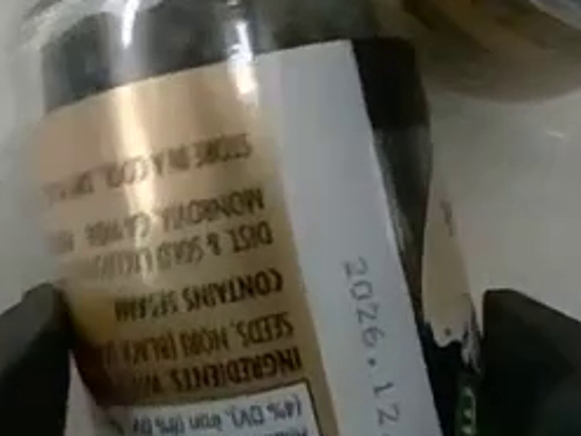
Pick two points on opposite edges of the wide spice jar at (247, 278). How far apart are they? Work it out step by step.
Physical span ≈ 4.5 cm
Edge pixels: (68, 301), (424, 256)
Span in pixels = √((424 − 68)² + (301 − 256)²) = 359 px
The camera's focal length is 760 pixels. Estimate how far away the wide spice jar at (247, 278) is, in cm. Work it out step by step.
Distance = focal length × physical span / span in pixels = 760 × 4.5 / 359 = 9.5 cm
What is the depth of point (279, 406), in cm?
8.6
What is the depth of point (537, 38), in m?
0.107
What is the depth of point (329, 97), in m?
0.089
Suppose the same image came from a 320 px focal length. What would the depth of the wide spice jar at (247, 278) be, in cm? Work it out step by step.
Distance = focal length × physical span / span in pixels = 320 × 4.5 / 359 = 4.0 cm
